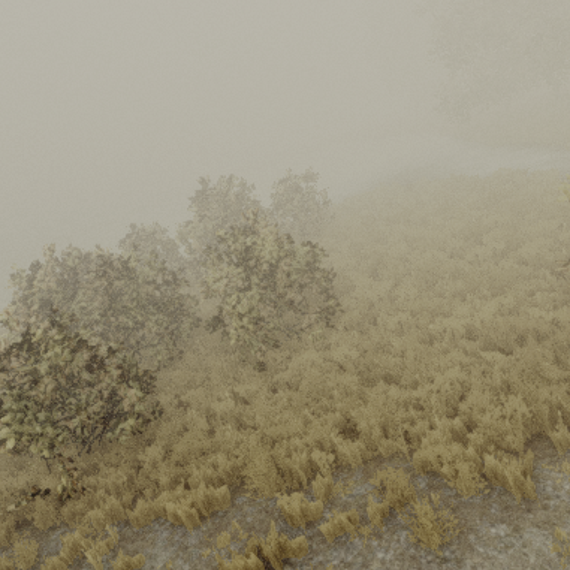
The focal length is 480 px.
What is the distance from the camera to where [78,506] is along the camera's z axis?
7.54 meters

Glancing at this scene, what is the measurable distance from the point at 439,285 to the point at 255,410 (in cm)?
560

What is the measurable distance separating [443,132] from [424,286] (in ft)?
96.3

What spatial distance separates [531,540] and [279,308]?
7.07 metres

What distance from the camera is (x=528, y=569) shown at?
476 cm

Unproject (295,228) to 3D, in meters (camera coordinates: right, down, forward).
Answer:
(0.36, -2.41, 20.07)

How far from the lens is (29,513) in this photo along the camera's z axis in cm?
819

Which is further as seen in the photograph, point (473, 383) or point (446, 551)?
point (473, 383)

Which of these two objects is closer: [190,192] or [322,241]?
[322,241]

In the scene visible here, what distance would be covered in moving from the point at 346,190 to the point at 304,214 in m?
11.0

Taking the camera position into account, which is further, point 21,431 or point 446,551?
point 21,431

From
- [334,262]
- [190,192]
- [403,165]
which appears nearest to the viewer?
[334,262]

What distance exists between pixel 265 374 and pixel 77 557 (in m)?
4.55

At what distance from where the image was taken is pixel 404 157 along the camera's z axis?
33.8 meters

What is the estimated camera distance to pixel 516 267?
10.5 m

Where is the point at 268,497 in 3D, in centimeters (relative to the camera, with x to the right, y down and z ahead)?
(-26, 292, 670)

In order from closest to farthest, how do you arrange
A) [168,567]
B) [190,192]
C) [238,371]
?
[168,567] < [238,371] < [190,192]

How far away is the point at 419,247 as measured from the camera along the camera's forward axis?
1319cm

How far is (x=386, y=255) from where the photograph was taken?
13402mm

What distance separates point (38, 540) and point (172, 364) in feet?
17.5

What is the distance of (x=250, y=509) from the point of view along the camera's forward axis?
6560 mm

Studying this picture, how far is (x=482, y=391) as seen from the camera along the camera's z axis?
7343 millimetres

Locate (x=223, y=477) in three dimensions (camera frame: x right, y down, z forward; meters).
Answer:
(-0.97, 2.94, 7.35)
